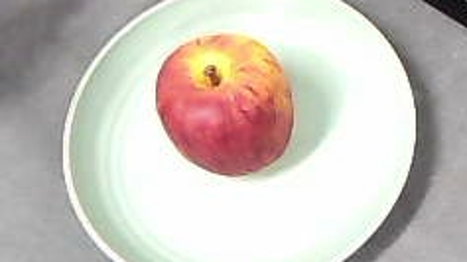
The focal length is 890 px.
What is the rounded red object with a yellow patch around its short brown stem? An apple.
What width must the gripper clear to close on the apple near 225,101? Approximately 72 mm.
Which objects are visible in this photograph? A red and yellow apple and a pale green plate are visible on a grey surface.
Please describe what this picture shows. The picture shows a red and yellow apple resting on a round, pale green plate set on a grey surface.
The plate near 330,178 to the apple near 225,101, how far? Roughly 78 mm.
